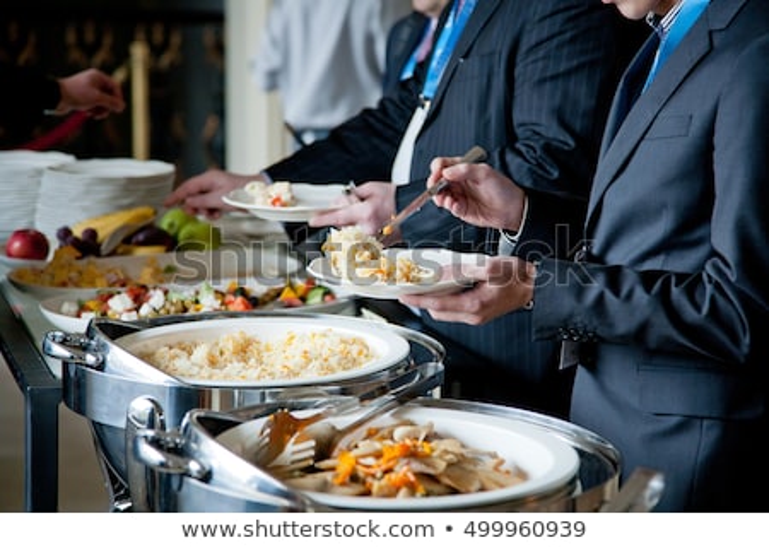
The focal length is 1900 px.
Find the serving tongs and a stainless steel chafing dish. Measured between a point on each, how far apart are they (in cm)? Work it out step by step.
Serving tongs: at (323, 433), depth ≈ 181.6 cm
Stainless steel chafing dish: at (248, 486), depth ≈ 167.4 cm
Difference across the image ≈ 7.1 cm
Depth difference = 181.6 - 167.4 = 14.2 cm
Distance = √(difference across the image² + depth difference²) = √(7.1² + 14.2²) = 15.9 cm
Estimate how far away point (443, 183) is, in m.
2.394
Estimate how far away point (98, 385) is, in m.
2.063
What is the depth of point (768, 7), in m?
2.087
